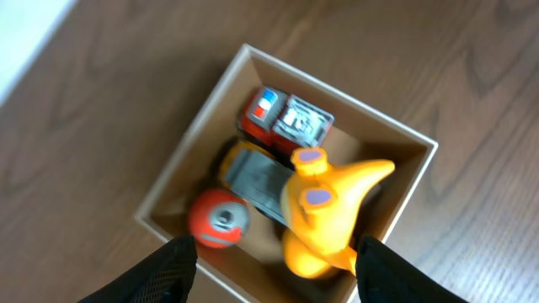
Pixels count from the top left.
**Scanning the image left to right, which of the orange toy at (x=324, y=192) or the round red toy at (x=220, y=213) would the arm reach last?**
The orange toy.

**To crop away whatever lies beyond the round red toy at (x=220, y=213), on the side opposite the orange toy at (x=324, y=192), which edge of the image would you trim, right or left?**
Left.

